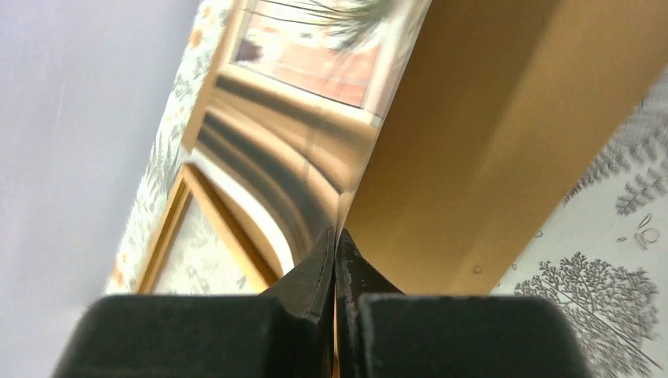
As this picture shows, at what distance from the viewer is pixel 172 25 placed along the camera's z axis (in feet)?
1.689

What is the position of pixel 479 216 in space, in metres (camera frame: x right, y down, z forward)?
(0.081, 0.014, 0.194)

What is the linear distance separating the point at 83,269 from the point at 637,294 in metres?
0.761

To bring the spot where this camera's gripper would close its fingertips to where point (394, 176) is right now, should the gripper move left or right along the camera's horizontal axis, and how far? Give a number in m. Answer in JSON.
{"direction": "right", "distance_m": 0.040}

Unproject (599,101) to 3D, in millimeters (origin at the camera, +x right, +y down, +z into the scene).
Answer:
(127, -44, 163)

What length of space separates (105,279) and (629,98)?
2.603ft

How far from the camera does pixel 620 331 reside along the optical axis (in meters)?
0.153

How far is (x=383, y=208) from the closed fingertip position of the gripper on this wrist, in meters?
0.095

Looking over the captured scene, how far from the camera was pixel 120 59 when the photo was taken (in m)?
0.493

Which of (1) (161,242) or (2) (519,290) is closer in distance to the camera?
(2) (519,290)

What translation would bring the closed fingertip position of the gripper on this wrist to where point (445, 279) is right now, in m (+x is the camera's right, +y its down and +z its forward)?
(0.066, 0.033, 0.054)

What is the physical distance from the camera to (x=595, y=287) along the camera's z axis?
0.525ft

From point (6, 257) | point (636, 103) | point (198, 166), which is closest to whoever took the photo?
point (636, 103)

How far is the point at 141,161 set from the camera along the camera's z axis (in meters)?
0.575

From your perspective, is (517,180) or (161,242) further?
(161,242)

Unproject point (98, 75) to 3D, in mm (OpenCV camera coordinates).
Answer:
(-344, -170, 486)

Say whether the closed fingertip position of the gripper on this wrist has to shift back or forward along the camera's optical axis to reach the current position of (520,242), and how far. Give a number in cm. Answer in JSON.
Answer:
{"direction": "forward", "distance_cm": 3.0}

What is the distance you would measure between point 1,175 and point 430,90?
59.0cm

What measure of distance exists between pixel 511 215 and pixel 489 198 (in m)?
0.015

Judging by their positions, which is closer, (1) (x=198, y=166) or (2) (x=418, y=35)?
(2) (x=418, y=35)

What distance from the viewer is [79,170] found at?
20.92 inches

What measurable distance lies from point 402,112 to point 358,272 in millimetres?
167

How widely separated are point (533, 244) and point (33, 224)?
26.67 inches

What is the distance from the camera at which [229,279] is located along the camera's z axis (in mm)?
353

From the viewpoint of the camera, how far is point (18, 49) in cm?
42.3

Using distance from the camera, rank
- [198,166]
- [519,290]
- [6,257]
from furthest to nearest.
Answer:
[6,257]
[198,166]
[519,290]

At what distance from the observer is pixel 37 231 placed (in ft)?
1.759
